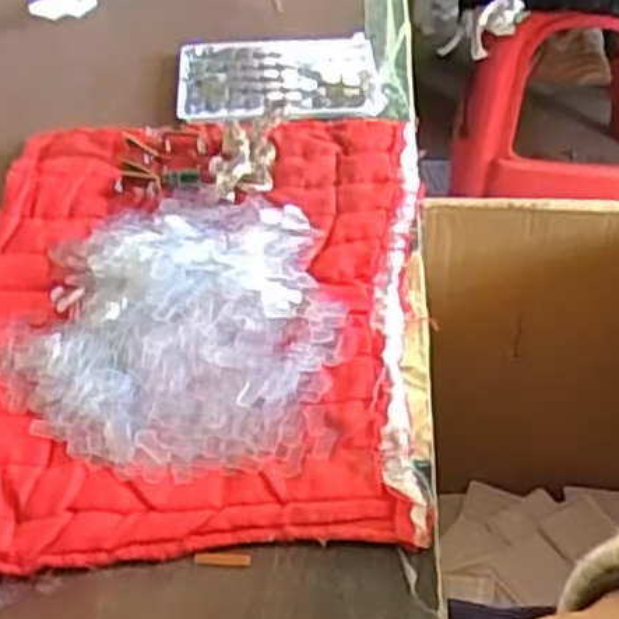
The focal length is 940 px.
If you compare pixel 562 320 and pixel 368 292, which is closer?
pixel 368 292

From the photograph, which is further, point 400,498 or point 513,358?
point 513,358

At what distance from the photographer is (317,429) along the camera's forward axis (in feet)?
1.365

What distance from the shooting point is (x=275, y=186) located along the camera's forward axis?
1.791 feet

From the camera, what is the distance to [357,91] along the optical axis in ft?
2.060

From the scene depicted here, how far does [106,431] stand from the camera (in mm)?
411

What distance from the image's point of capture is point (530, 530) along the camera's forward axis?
110.2 centimetres

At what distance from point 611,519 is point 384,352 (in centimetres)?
75.9

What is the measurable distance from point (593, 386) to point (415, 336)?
0.658m

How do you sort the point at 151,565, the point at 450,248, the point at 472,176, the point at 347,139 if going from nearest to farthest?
the point at 151,565 → the point at 347,139 → the point at 450,248 → the point at 472,176

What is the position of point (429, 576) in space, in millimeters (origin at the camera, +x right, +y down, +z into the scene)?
(47, 105, 362)

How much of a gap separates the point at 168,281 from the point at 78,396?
0.074m

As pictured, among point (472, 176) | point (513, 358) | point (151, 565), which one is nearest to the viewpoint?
point (151, 565)

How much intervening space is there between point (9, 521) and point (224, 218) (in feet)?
0.688

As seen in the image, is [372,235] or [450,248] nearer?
[372,235]

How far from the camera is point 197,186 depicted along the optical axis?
54.7cm

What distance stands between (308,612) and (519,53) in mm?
1377

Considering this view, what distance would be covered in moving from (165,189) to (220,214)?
39 mm

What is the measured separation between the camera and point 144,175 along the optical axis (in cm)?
54.8

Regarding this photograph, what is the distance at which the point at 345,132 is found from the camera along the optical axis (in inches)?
23.04

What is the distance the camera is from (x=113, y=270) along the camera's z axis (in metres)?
0.472

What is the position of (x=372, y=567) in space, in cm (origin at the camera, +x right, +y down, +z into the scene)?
(2.5, 10.3, 36.8)

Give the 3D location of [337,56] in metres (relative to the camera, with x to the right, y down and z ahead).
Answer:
(0.020, -0.174, 0.662)
